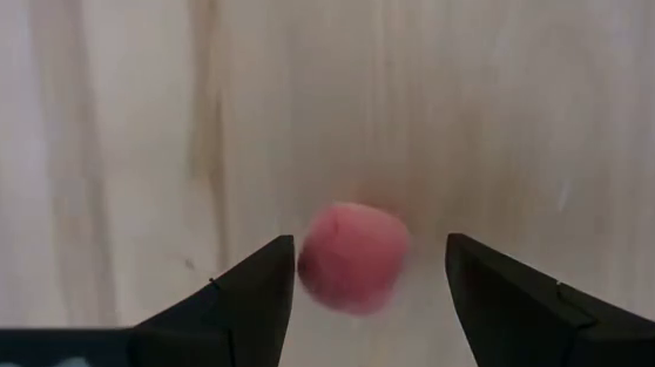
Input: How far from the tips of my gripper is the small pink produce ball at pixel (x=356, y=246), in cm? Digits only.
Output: 0.4
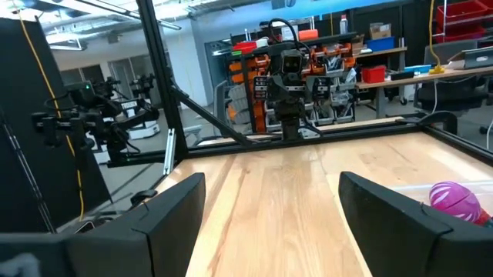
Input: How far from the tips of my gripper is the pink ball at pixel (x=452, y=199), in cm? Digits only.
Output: 31.9
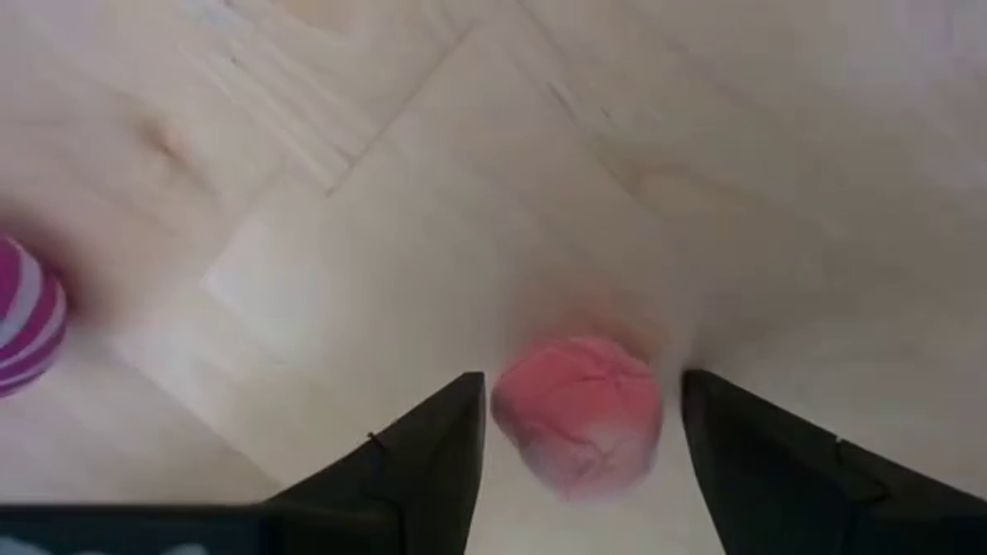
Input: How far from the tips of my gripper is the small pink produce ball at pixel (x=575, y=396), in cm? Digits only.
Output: 1.2
